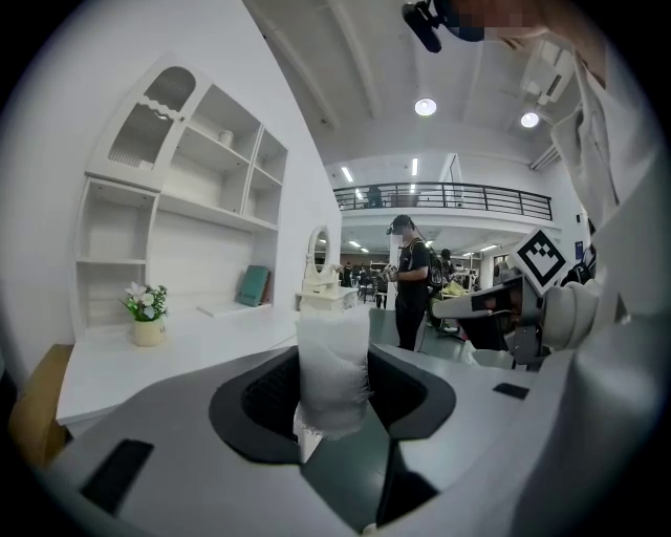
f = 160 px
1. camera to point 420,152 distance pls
From where the picture was taken, point 420,152 is about 391.9 cm away.
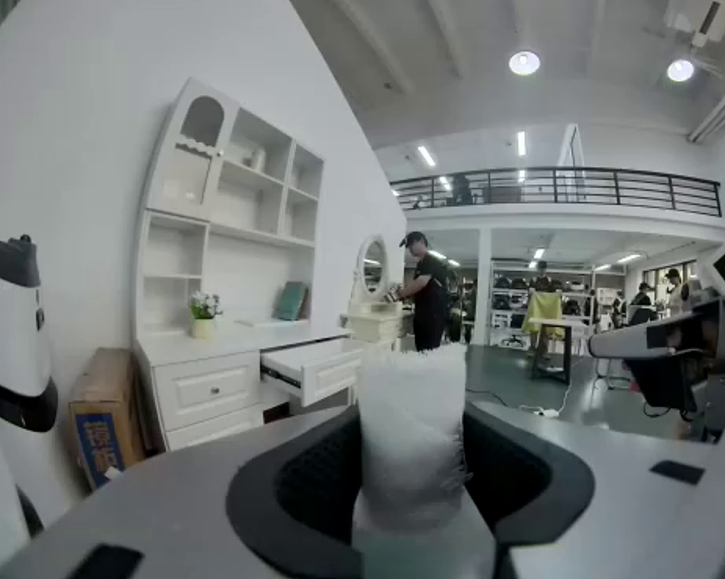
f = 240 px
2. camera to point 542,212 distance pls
From where the picture was taken, point 542,212 is about 348.8 cm away.
